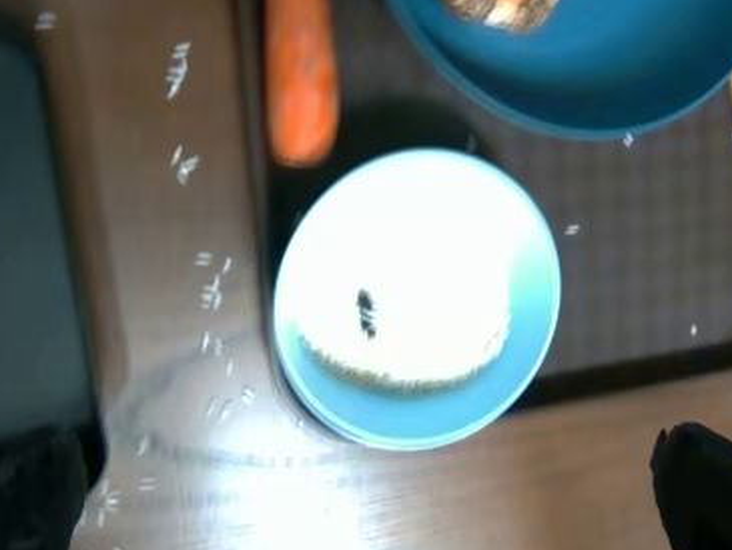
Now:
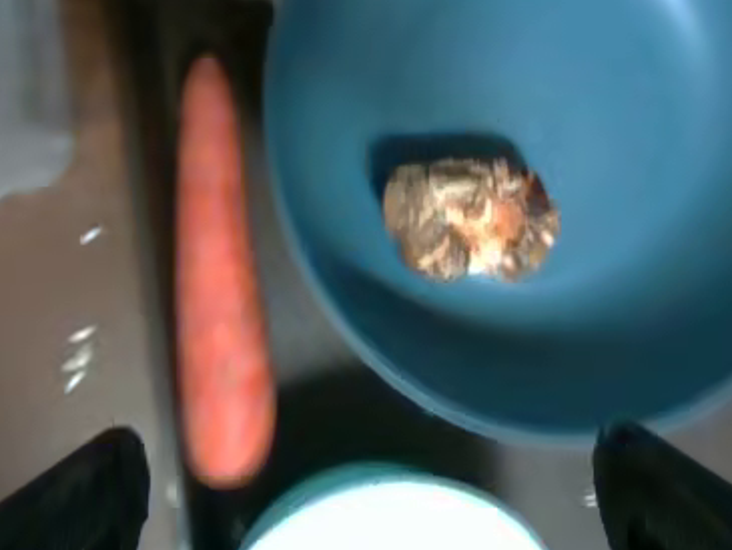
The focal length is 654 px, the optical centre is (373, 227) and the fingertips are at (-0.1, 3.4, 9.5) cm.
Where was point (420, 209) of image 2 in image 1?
out of view
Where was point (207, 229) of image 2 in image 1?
out of view
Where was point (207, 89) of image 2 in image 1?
out of view
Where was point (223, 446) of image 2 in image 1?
[301, 129]
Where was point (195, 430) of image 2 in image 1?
[278, 117]
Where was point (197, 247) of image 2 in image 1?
out of view
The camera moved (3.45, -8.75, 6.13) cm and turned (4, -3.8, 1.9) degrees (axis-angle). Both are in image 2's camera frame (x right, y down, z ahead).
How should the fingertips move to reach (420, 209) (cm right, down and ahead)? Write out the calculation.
Match in image 1: out of view, so can't triangulate
Depth by eye ≈ 20.8 cm
Right of the camera = (x - centre x) × depth / focal length = (420 - 373) × 20.8 / 654 = 1.5 cm
Down from the camera = (y - centre y) × depth / focal length = (209 - 227) × 20.8 / 654 = -0.6 cm
Offset = (right, down, depth) - fingertips = (1.5, -0.6, 20.8) - (-0.1, 3.4, 9.5) = (1.6, -4.0, 11.3) cm
Is that point where the fingertips would close? no
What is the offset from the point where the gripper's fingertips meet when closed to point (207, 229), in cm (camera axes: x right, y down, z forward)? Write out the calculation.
Match in image 1: out of view, so can't triangulate
Depth by eye ≈ 20.3 cm
Right of the camera = (x - centre x) × depth / focal length = (207 - 373) × 20.3 / 654 = -5.2 cm
Down from the camera = (y - centre y) × depth / focal length = (229 - 227) × 20.3 / 654 = 0.1 cm
Offset = (right, down, depth) - fingertips = (-5.2, 0.1, 20.3) - (-0.1, 3.4, 9.5) = (-5.1, -3.3, 10.8) cm
Is that point where the fingertips would close? no
